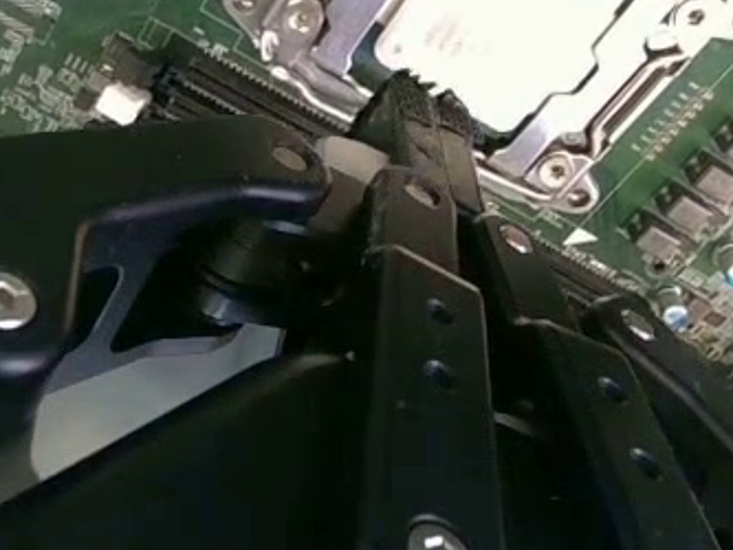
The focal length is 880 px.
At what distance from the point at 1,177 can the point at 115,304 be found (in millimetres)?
19

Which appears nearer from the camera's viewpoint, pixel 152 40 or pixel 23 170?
pixel 23 170

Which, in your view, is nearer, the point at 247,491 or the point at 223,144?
the point at 247,491

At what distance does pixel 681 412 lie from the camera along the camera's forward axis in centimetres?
10.9

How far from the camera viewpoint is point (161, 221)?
0.301 ft

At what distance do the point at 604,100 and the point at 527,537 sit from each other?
0.441ft

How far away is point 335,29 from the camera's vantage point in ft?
0.598

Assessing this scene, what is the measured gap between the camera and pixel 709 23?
18.1 cm

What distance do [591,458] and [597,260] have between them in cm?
15.0

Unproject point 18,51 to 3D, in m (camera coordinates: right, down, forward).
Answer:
(-0.080, -0.051, 0.195)

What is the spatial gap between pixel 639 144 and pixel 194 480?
164mm

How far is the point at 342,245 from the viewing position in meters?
0.113

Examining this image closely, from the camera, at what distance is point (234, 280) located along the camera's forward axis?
10.7cm

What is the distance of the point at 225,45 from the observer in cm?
19.3

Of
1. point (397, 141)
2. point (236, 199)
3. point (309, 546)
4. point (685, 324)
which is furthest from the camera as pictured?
point (685, 324)

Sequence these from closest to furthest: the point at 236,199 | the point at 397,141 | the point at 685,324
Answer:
the point at 236,199 → the point at 397,141 → the point at 685,324

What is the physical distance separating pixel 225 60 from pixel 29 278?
0.131 meters

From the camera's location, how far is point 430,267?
0.101 metres

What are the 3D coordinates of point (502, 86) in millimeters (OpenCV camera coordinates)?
(30, -41, 189)

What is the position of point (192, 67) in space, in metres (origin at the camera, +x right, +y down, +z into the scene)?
(-0.039, -0.047, 0.191)

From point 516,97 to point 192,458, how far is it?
140 mm

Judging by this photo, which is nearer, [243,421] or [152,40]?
[243,421]

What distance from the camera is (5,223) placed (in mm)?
77
